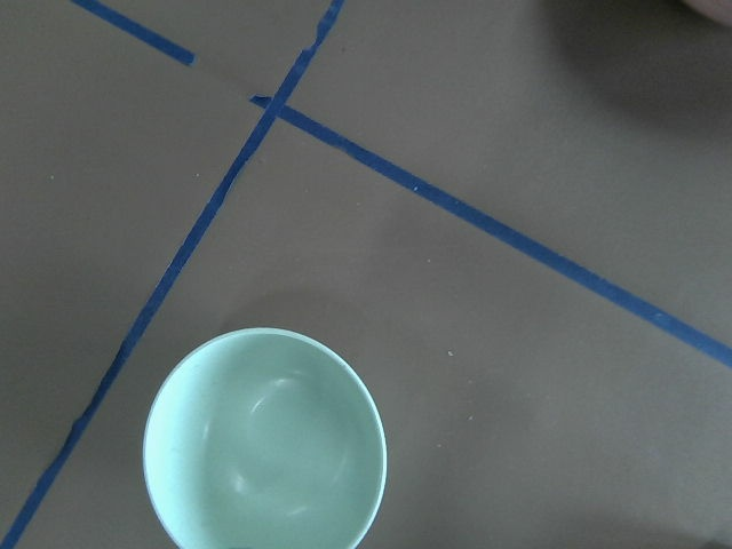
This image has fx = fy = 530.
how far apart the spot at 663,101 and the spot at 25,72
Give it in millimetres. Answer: My estimate is 441 mm.
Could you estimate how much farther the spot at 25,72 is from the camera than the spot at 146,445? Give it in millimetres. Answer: Estimated 101 mm.
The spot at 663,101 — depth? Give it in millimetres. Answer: The depth is 321 mm.
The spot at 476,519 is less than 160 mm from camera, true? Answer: nope
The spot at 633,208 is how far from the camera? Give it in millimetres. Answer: It's 318 mm away.
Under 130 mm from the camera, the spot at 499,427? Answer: nope
